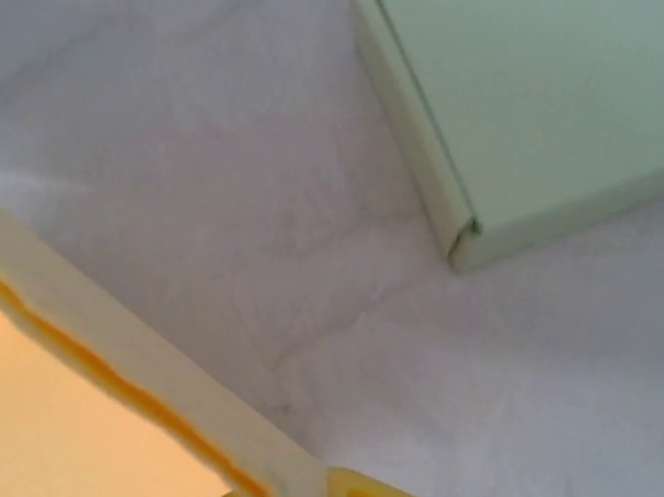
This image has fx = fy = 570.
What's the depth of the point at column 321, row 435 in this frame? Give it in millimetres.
208 millimetres.
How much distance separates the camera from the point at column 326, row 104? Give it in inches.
9.3 inches.
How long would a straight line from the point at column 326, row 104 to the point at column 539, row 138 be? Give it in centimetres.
9.0 centimetres.
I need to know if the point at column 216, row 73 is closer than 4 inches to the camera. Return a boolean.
False
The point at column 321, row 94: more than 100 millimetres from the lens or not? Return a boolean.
True
